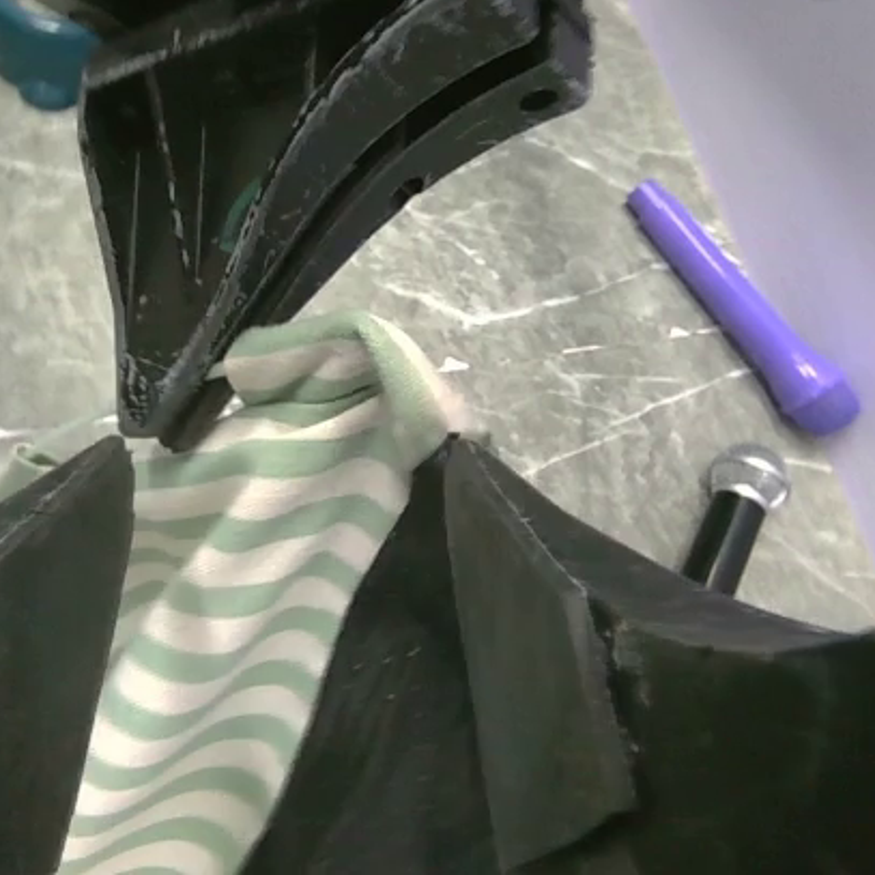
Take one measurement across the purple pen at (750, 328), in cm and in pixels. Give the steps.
True span ≈ 23.2 cm
Endpoints: (628, 199), (844, 427)
Span in the image = √((844 - 628)² + (427 - 199)²) = 314 px
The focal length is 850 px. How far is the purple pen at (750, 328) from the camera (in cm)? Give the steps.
Distance = focal length × true span / span in the image = 850 × 23.2 / 314 = 62.8 cm
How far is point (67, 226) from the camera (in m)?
0.552
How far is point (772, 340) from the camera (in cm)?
62.7
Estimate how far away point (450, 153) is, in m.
0.175
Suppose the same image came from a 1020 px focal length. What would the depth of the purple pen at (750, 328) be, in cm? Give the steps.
Distance = focal length × true span / span in the image = 1020 × 23.2 / 314 = 75.4 cm
